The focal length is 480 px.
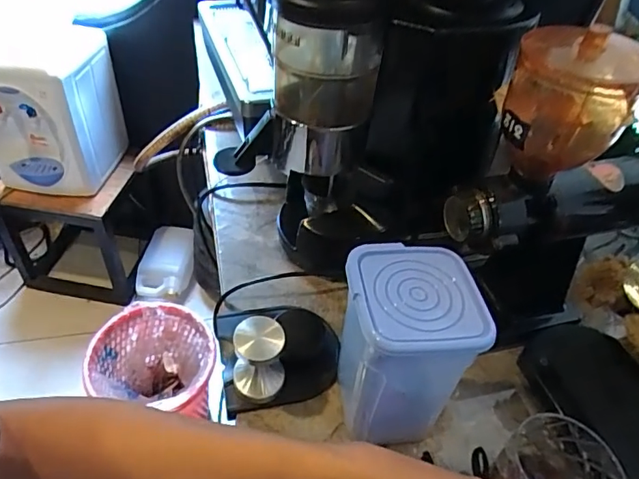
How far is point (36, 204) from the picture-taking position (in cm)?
137.3

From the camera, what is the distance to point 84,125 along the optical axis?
132.7 cm

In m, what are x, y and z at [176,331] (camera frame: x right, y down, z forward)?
(-0.414, 0.263, 1.369)

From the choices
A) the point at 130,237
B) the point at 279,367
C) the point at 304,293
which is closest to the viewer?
the point at 279,367

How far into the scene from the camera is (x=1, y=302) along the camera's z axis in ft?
5.43

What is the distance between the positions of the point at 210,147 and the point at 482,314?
695 millimetres

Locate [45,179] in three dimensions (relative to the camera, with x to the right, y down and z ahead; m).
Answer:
(-0.837, -0.181, 1.388)

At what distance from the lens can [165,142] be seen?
0.95 meters

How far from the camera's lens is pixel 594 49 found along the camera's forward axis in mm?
410

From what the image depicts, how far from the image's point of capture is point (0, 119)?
119.7 centimetres

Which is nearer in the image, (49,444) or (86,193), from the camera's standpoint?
(49,444)

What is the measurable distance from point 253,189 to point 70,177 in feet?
2.94

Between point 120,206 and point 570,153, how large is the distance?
1.70 m

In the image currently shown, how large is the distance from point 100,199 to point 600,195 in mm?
1332

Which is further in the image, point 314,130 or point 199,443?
point 314,130

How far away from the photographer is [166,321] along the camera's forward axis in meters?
1.35

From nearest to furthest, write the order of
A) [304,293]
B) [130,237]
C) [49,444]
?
[49,444]
[304,293]
[130,237]

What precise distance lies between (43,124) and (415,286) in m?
1.23

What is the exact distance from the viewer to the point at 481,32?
1.536ft

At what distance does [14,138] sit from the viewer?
4.174 feet

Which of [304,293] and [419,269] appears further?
[304,293]

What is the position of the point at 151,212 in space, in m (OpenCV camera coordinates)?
(-0.660, -0.106, 1.824)

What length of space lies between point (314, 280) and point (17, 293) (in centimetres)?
150.1
